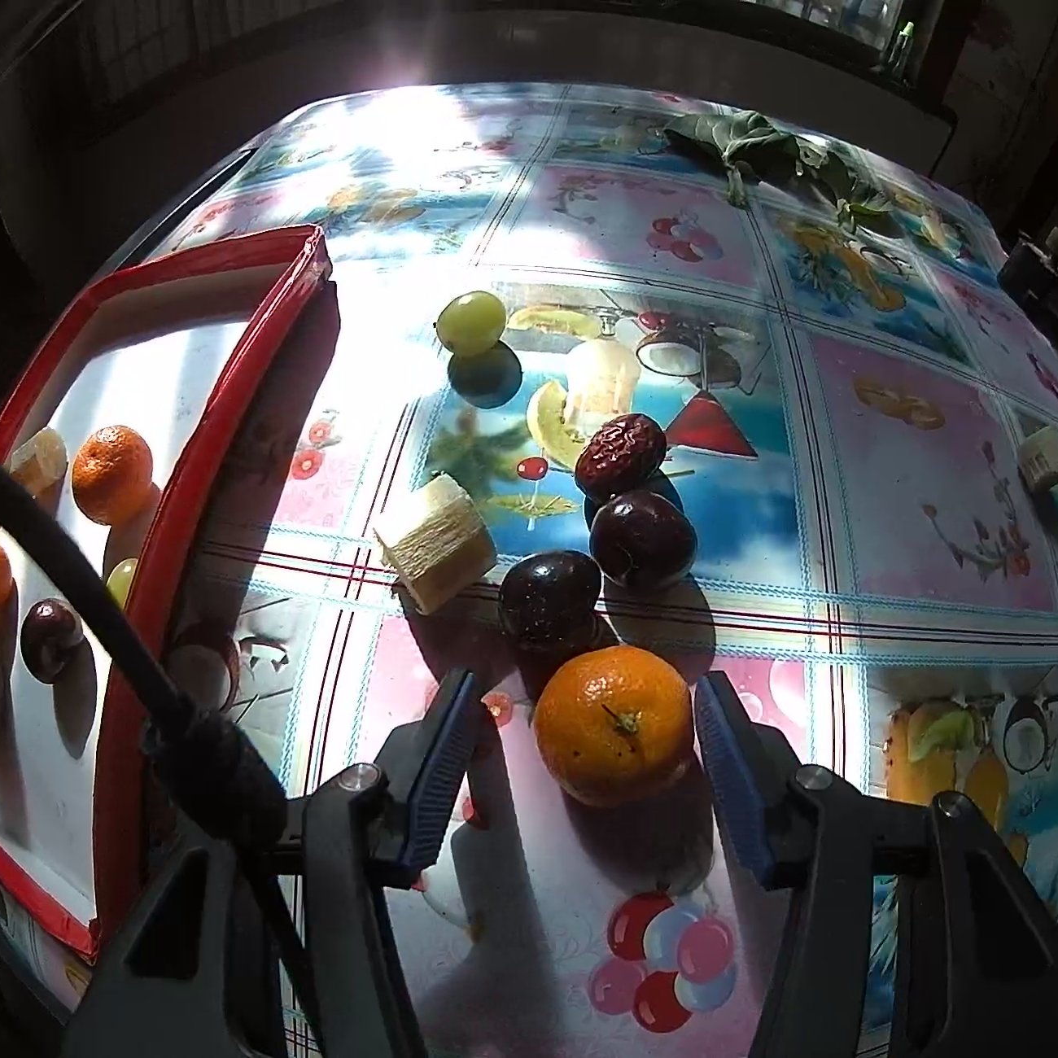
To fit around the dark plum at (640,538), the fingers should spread 3 centimeters.
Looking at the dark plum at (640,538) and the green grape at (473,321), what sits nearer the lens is the dark plum.
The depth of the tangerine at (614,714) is 9 centimeters.
